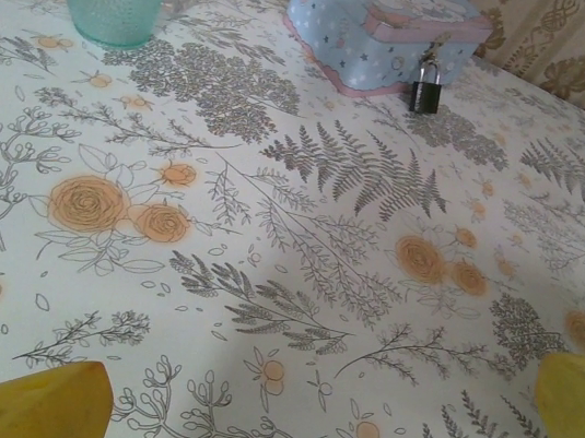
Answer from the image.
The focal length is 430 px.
Measured point to point, the pale box at (382, 21) and the padlock at (425, 83) are 94 millimeters apart.
The distance separating the spot at pixel (347, 42) and the spot at pixel (22, 415) is roughly 363 millimeters.
Of the pale box at (382, 21) and the padlock at (425, 83), nearest the camera position is the pale box.
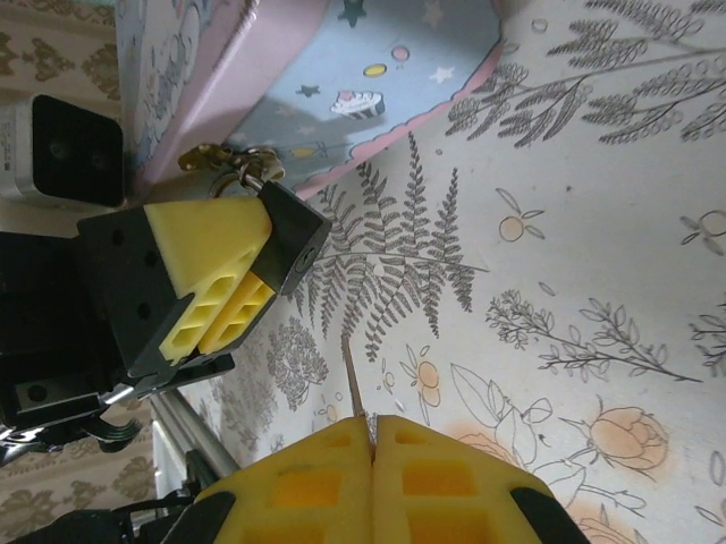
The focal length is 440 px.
Measured point to point, the padlock at (293, 240) and the spot at pixel (593, 159) are 95 millimeters apart.
The distance separating the spot at pixel (613, 70) and the spot at pixel (288, 487) is roughly 120 millimeters.
Of the spot at pixel (377, 149) and the spot at pixel (288, 487), nearest the camera position is the spot at pixel (288, 487).
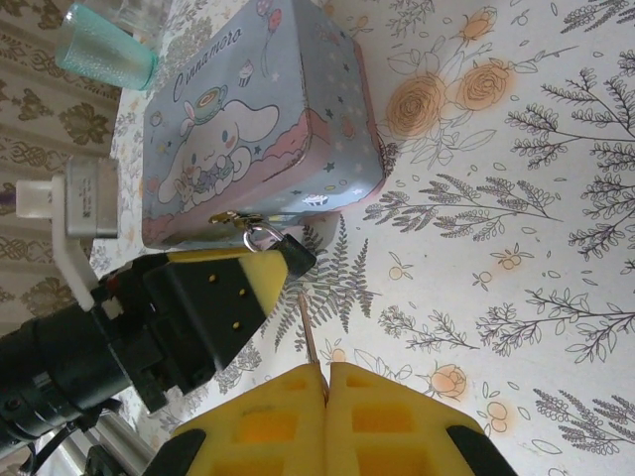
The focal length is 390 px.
Measured point to point, the spot at pixel (39, 326) and the spot at pixel (479, 70) are 272 millimeters apart.
The distance separating the spot at pixel (566, 419) and the spot at pixel (285, 393) is roughly 153 millimeters.
Of the spot at pixel (183, 410) and the spot at pixel (232, 403), nearest the camera position is the spot at pixel (232, 403).
